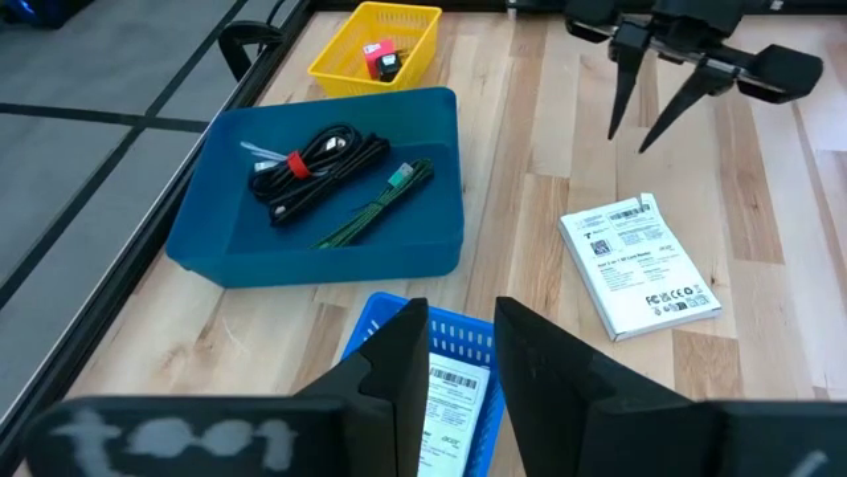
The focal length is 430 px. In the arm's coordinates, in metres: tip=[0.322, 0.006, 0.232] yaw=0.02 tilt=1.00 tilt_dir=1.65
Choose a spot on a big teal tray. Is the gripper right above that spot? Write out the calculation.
Big teal tray: pixel (404, 252)
Going straight down, the gripper lands at: (474, 462)
Error right in the image ≈ -0.046 m
Error up in the image ≈ 0.154 m
Image right, in the arm's axes = (cos(yaw), sin(yaw)) = (cos(0.02), sin(0.02)) = (1.000, 0.020)
Image up, in the arm's axes = (-sin(yaw), cos(yaw)) = (-0.020, 1.000)
Move = error right · image right + error up · image up = -0.046 · (1.000, 0.020) + 0.154 · (-0.020, 1.000) = (-0.049, 0.153) m
New position = tip + move = (0.322, 0.006) + (-0.049, 0.153) = (0.273, 0.159) m
Distance to move = √((-0.049)² + 0.153²) = 0.161 m
Lined up (within 0.02 m)? 0.161 ≥ 0.02, so no
